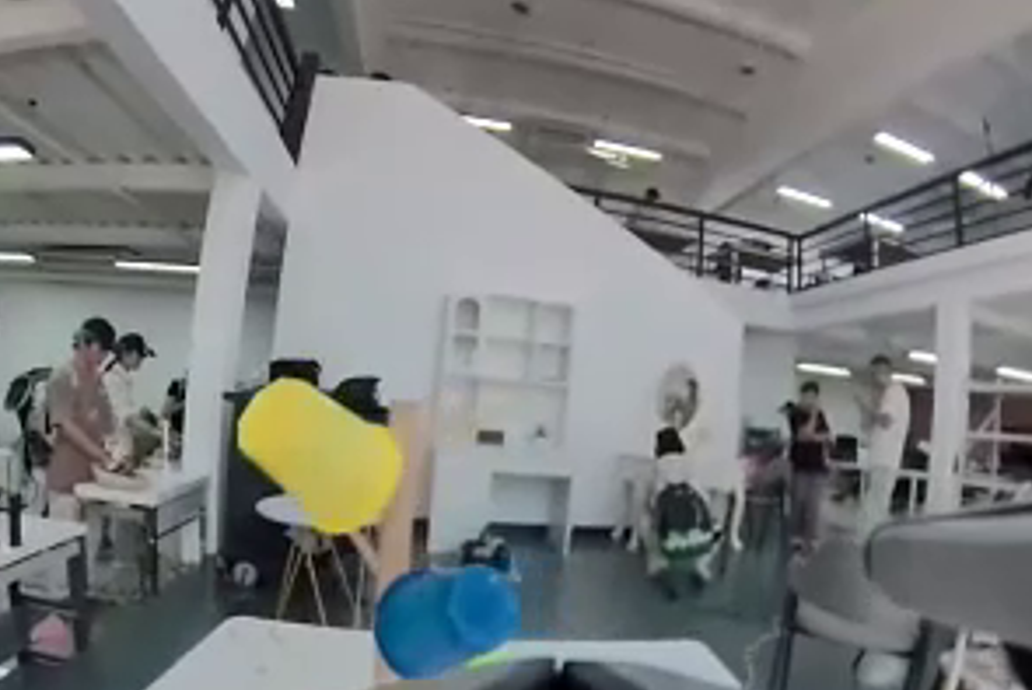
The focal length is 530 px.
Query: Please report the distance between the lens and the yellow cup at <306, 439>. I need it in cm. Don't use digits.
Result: twenty-six centimetres
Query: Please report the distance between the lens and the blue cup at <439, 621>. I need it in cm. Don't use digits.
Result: twenty-eight centimetres
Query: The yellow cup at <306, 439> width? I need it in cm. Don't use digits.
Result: five centimetres
